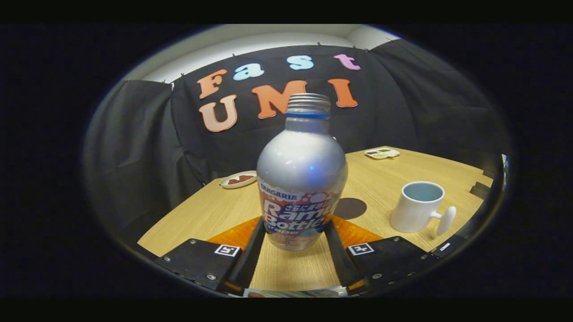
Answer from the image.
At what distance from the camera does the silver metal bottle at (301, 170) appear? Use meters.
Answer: 0.072 m.
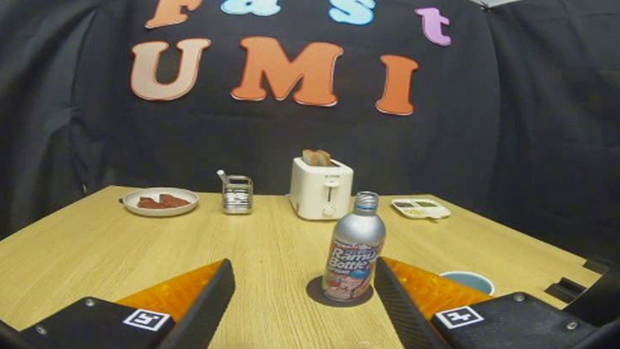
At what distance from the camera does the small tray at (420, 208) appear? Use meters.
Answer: 0.745 m.
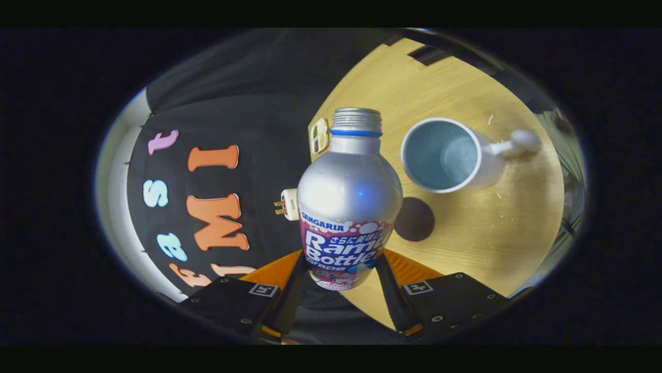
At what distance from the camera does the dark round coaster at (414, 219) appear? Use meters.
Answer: 0.210 m.
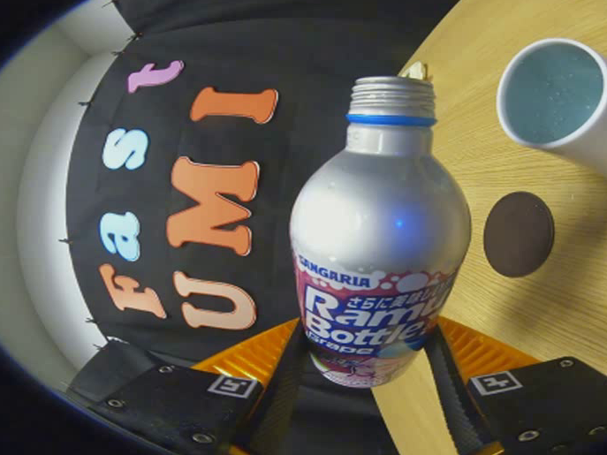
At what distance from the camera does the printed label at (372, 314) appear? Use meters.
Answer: 0.091 m.
